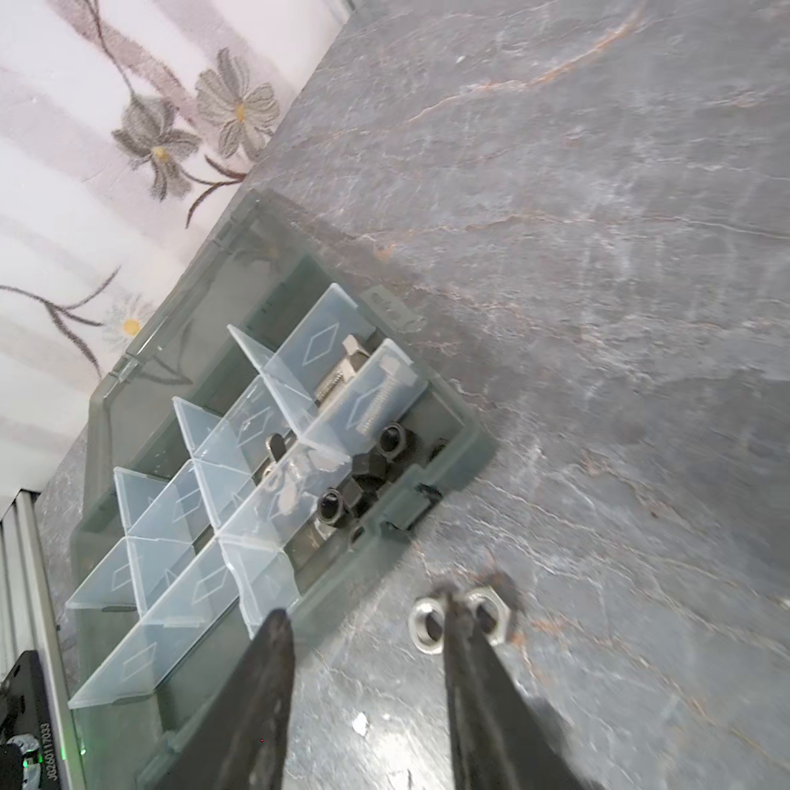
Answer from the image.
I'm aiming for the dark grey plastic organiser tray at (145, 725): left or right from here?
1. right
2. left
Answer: 2
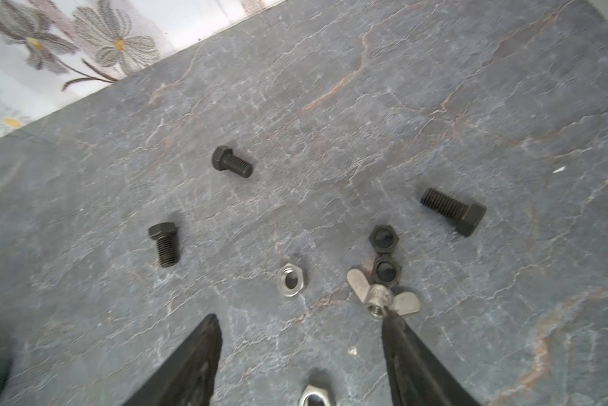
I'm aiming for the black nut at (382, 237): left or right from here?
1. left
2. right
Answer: 2
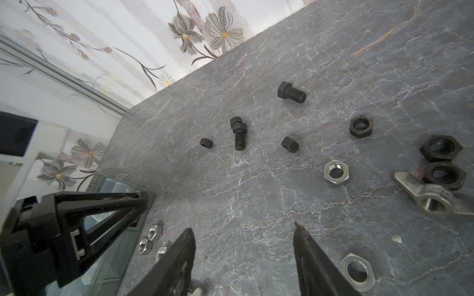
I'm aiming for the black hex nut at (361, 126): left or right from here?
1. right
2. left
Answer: 1
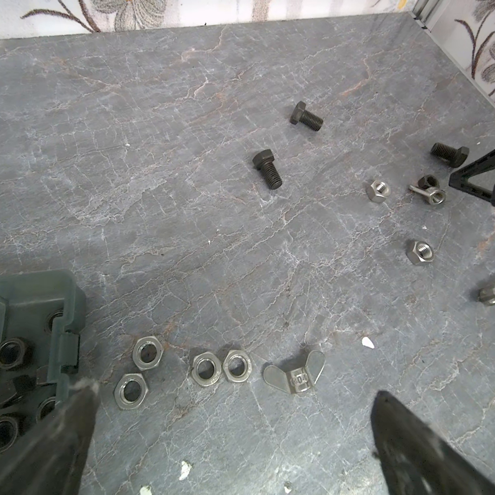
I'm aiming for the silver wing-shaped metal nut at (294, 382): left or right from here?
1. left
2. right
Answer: 2
